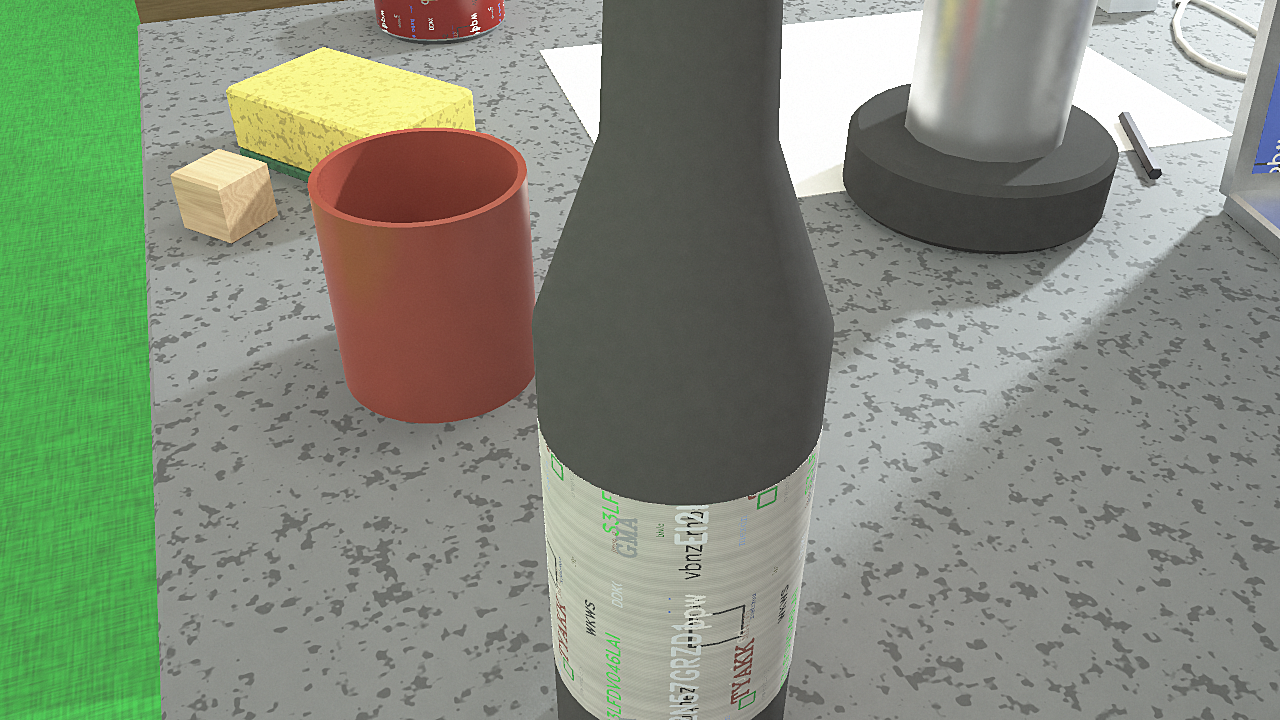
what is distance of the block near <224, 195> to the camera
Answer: approx. 49.5 cm
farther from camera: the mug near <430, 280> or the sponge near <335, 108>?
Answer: the sponge
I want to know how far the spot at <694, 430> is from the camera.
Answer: approx. 19.8 cm
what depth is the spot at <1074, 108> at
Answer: approx. 54.8 cm
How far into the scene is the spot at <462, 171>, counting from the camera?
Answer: approx. 42.4 cm
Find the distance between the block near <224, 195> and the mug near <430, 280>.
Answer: approx. 17.7 cm
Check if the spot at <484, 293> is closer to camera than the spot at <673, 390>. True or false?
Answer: false
